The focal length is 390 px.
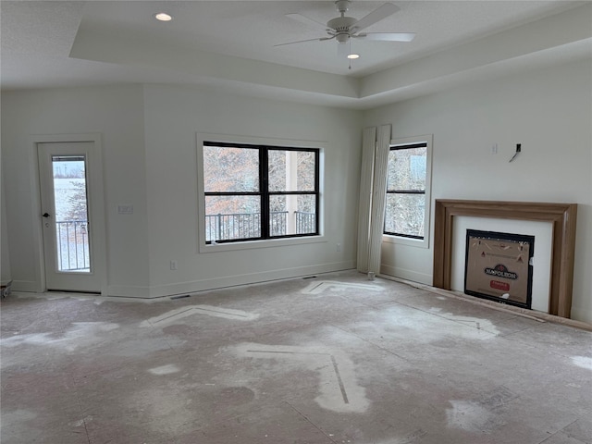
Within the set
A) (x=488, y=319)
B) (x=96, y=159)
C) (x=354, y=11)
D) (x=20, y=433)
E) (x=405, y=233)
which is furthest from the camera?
(x=405, y=233)

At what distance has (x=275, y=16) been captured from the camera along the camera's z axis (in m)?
3.64

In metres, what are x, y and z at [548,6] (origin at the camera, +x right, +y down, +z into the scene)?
(2.26, -1.93, 3.50)

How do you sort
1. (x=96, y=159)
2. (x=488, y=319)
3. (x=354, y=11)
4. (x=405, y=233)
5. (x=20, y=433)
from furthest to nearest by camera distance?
(x=405, y=233), (x=96, y=159), (x=488, y=319), (x=354, y=11), (x=20, y=433)

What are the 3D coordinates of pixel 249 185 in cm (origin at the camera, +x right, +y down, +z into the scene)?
(-70, -55, 587)

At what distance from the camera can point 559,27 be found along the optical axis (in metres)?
3.64

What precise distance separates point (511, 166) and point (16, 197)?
6.36 metres

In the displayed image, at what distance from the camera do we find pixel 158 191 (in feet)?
16.7

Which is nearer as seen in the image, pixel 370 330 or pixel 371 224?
pixel 370 330

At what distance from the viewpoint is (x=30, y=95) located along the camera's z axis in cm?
506

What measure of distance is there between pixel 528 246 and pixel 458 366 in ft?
7.12

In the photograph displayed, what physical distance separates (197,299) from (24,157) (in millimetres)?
2955

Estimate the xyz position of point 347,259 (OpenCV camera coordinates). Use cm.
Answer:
(89, 65, 682)

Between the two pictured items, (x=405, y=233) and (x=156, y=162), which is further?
(x=405, y=233)

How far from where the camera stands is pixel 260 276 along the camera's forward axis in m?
5.95

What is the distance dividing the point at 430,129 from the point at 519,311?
2.69 m

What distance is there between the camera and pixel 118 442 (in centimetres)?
225

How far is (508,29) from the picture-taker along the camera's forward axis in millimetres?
4008

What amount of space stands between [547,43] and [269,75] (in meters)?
3.02

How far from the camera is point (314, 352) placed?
11.3 feet

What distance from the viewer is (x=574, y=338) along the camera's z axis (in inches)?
149

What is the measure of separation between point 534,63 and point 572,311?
8.82 feet

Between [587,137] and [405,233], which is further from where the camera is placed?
[405,233]
